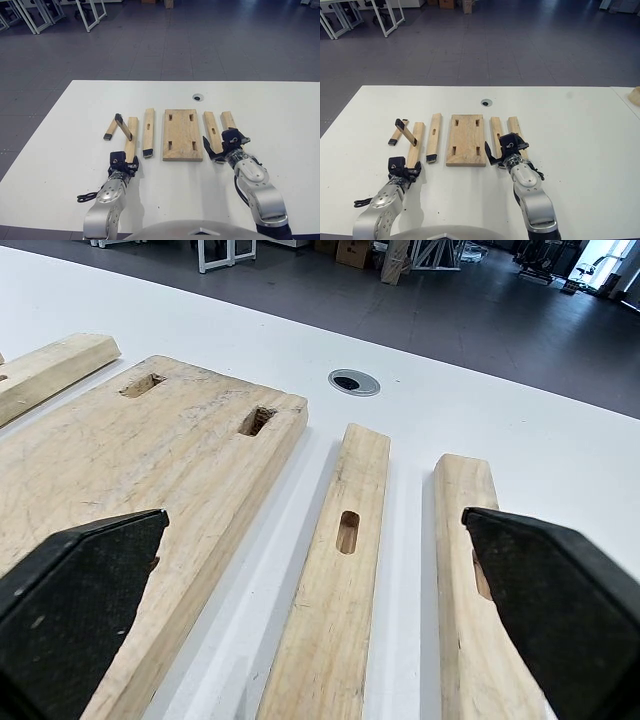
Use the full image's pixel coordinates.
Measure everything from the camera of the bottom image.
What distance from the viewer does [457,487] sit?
0.682 feet

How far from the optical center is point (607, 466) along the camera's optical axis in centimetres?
29.5

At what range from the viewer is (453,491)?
8.09 inches

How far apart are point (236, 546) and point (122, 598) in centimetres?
9.5

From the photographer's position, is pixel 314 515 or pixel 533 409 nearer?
pixel 314 515

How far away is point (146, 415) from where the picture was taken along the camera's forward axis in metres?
0.197

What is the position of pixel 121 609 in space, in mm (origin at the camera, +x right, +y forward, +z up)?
(-47, 74, -27)

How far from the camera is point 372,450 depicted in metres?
0.220

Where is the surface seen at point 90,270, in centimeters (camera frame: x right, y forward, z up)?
(-33.7, 44.3, 33.7)

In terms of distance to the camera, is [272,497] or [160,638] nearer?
[160,638]

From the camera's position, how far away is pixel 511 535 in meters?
0.073

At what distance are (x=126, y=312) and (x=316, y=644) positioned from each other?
0.433 m

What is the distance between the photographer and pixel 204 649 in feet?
0.443

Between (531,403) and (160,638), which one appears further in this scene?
(531,403)

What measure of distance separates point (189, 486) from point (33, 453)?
84 mm

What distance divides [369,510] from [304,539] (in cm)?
4.3

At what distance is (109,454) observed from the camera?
0.553ft

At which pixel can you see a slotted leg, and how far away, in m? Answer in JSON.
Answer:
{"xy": [340, 571], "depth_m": 0.148}
